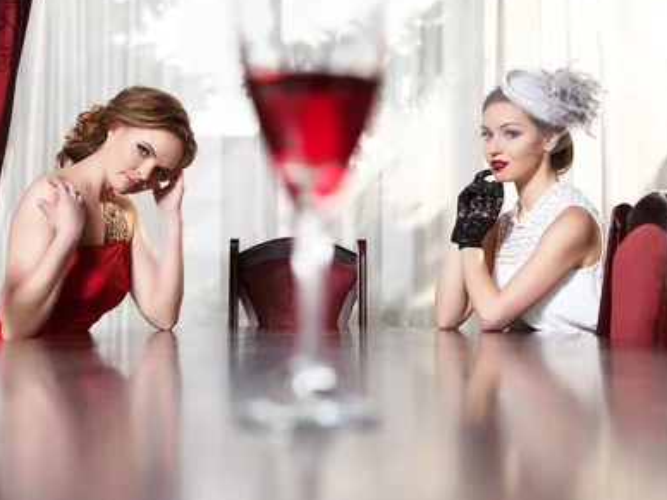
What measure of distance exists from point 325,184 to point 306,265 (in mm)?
69

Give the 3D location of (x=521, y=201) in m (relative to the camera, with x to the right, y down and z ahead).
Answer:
(0.56, -0.14, 2.94)

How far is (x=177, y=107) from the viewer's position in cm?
274

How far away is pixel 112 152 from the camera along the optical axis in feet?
9.00

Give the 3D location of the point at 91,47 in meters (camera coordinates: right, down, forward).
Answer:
(-1.02, -0.86, 4.16)

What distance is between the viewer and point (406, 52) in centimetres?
420

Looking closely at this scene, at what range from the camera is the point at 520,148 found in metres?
2.81

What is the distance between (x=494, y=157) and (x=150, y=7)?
1981 mm

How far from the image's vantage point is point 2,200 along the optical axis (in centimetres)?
409

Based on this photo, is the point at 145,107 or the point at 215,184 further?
the point at 215,184

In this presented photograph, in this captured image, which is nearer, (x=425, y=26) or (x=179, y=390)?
(x=179, y=390)

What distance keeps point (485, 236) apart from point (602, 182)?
1523mm

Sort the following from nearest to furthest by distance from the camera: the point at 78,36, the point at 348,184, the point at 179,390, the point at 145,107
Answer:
the point at 348,184 → the point at 179,390 → the point at 145,107 → the point at 78,36

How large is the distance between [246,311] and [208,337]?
2133 mm

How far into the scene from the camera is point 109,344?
1437mm

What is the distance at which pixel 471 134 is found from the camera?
4.20 meters

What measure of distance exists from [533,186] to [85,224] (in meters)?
1.31

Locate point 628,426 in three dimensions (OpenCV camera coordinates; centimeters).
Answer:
(15, 9, 50)

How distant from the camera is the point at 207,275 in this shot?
4184 mm

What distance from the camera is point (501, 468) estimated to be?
0.38m

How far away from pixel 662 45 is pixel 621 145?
46cm

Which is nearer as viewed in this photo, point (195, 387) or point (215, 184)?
point (195, 387)

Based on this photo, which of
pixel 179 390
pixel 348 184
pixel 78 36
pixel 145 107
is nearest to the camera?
pixel 348 184
